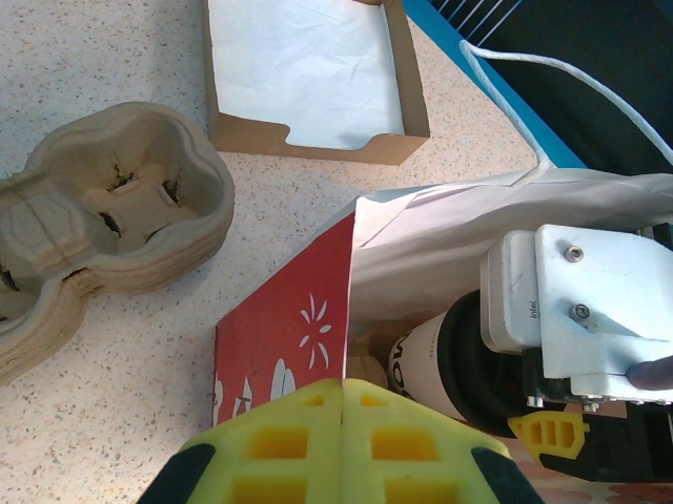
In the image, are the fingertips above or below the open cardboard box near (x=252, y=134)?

below

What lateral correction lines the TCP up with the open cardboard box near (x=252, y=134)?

7.8 cm left

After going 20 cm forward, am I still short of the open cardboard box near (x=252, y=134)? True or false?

true

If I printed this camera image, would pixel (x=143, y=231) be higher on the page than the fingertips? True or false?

true

